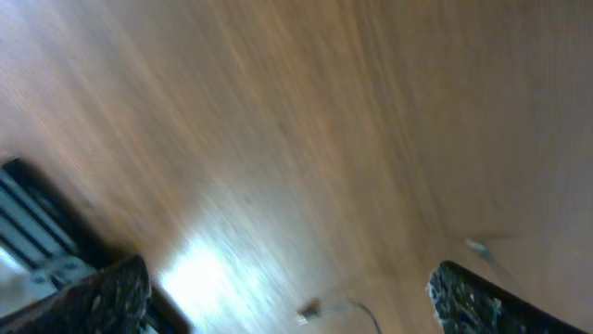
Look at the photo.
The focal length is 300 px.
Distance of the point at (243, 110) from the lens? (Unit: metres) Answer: 0.281 metres
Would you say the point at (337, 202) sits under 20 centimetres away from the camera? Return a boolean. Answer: false
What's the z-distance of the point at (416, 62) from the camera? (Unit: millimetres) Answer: 283 millimetres
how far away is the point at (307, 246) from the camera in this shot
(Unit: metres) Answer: 0.354 metres
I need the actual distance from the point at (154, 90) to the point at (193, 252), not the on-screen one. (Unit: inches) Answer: 7.1 inches
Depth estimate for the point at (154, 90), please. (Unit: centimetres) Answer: 26.4 centimetres
